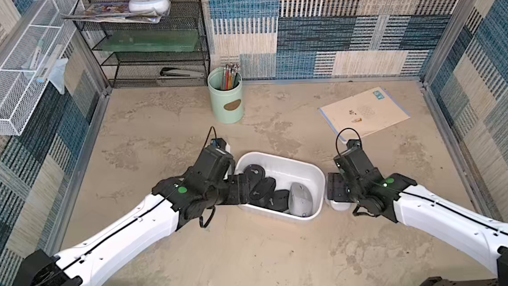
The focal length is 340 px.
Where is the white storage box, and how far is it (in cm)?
(285, 171), 97.3 cm
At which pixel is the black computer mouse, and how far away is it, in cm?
(278, 201), 91.3 cm
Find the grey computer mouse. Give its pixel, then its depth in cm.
(300, 201), 88.9 cm
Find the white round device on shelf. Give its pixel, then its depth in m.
(144, 2), 0.892 m
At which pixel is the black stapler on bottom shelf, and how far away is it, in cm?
(165, 72), 112.0 cm
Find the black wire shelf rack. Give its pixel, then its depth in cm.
(147, 36), 109.6 cm
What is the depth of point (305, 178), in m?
0.973
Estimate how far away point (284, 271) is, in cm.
83.6
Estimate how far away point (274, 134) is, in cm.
108.4
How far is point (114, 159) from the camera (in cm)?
103.5
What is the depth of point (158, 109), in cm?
115.9
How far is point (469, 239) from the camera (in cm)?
48.3
